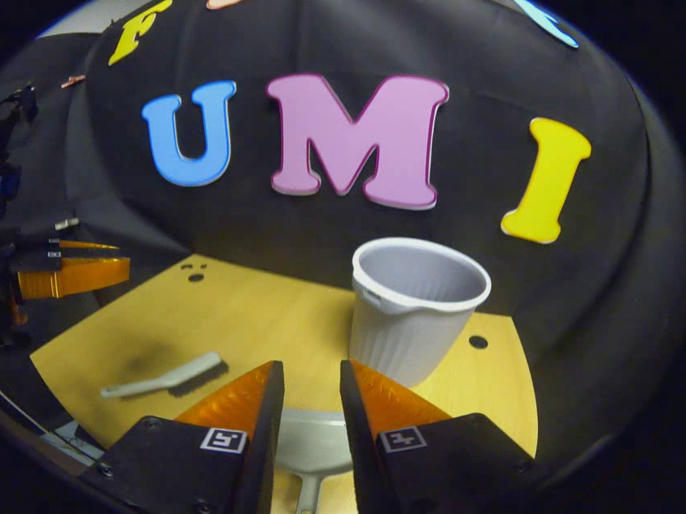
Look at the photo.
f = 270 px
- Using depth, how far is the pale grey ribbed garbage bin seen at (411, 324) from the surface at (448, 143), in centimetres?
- 35.4 centimetres
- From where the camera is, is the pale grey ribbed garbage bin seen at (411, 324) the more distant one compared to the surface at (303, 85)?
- no
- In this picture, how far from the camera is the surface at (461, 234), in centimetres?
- 50.0 centimetres
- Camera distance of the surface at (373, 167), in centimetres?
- 47.1 centimetres
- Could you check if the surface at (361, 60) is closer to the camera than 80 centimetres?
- yes
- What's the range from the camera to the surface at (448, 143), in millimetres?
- 401 millimetres
